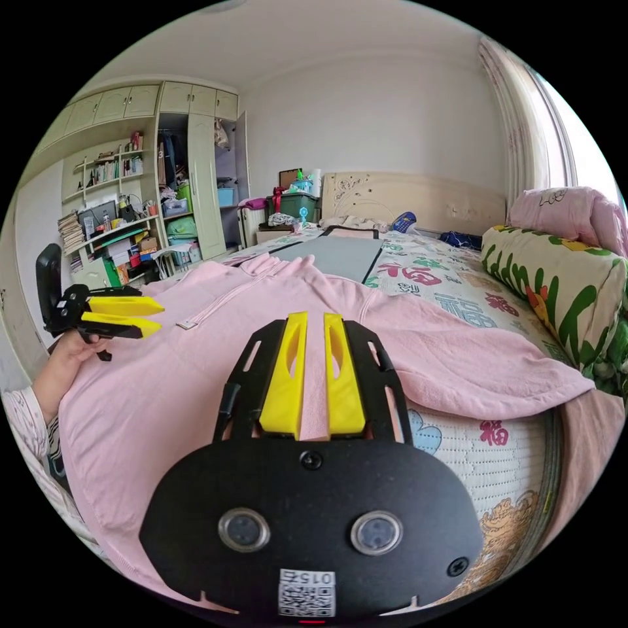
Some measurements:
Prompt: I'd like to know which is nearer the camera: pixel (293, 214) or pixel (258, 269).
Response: Pixel (258, 269).

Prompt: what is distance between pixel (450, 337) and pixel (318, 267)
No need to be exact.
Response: 48 cm.

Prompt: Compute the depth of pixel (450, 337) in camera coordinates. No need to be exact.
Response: 30 cm.

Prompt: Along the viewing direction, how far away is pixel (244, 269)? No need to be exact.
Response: 62 cm.

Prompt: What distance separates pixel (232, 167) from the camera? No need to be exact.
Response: 242 cm.

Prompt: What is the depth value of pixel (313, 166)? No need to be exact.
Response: 203 cm.

